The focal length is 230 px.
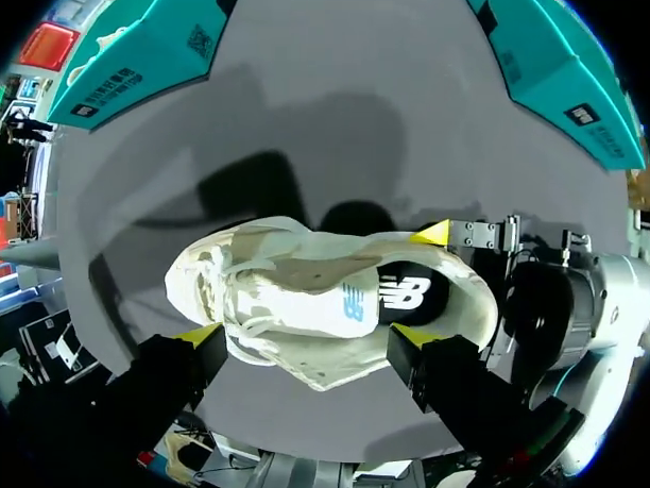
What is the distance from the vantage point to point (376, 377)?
0.763 ft

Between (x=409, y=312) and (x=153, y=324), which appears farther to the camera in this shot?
(x=153, y=324)

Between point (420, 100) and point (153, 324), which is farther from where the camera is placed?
point (153, 324)

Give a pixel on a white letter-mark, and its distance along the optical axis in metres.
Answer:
(400,297), 0.177 metres

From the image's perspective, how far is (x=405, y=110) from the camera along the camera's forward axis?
0.628 ft

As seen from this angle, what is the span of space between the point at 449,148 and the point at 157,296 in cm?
41.2

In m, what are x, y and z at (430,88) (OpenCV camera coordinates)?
(0.118, -0.170, 0.184)

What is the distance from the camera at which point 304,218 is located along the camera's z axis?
21.7 cm

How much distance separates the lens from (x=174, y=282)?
0.579ft

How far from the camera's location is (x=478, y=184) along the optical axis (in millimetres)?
193

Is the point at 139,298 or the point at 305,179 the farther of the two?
the point at 139,298

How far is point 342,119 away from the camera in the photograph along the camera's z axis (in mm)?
200

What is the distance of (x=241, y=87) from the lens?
0.203 meters

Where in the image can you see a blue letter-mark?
(351, 303)

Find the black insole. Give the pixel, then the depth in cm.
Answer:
[426,312], 17.5 cm

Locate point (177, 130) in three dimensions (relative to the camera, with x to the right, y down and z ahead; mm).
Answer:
(-187, -148, 217)

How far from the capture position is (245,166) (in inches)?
8.49

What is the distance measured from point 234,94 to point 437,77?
0.236 m

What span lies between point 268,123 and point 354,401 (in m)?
0.348

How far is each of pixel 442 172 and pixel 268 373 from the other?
308 mm
